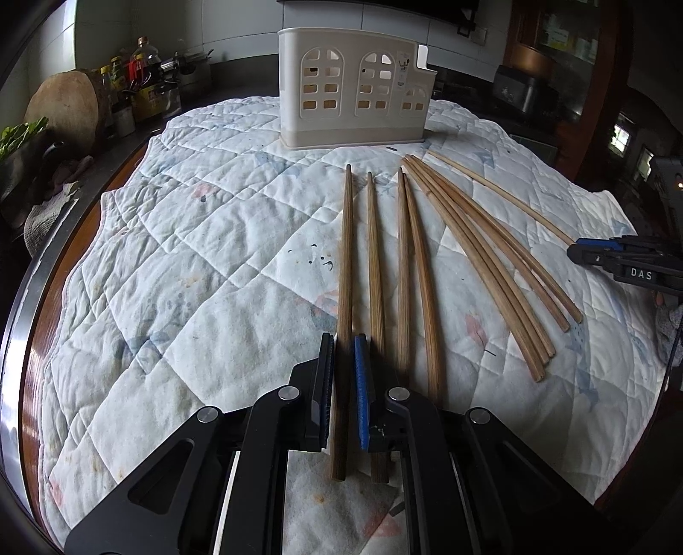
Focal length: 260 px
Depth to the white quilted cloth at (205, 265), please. 15 centimetres.
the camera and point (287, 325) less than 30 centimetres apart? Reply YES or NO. YES.
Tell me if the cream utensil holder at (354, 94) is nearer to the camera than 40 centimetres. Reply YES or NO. YES.
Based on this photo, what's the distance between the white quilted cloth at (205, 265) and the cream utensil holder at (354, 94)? 23 centimetres.
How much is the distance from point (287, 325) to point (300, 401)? 6 centimetres.
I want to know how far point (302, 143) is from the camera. 26 centimetres.
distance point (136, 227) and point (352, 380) 22 centimetres.
